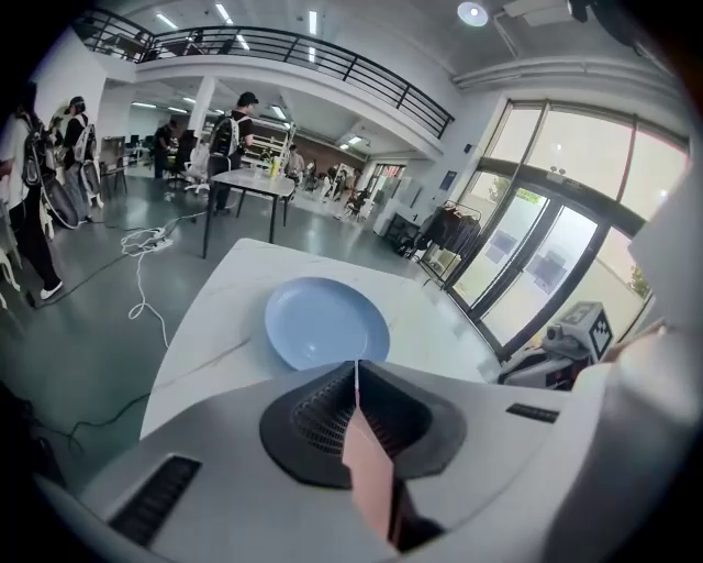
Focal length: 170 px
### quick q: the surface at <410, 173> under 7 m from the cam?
yep

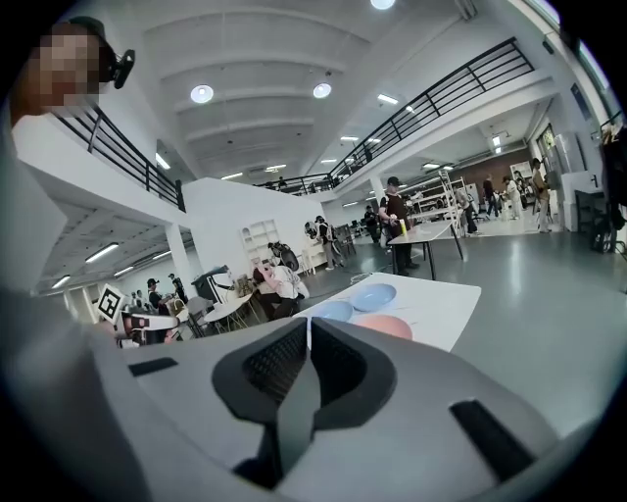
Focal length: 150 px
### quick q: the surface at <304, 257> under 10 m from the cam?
yep

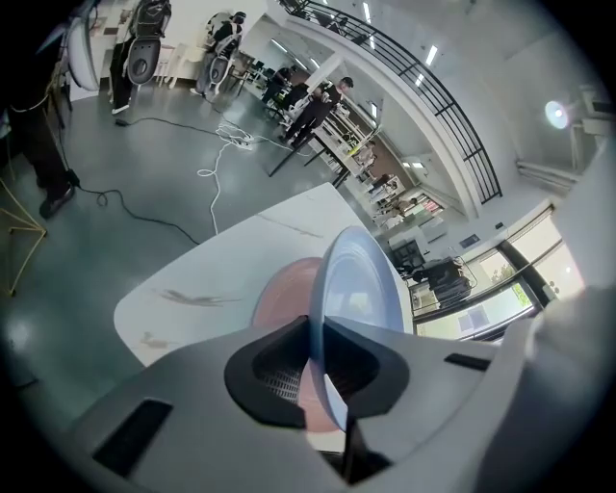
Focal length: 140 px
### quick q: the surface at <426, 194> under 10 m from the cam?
yep

